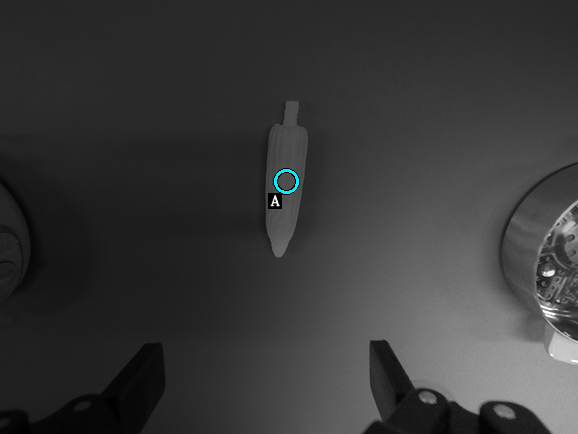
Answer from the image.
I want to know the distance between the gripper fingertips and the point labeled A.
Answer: ~11.7 inches
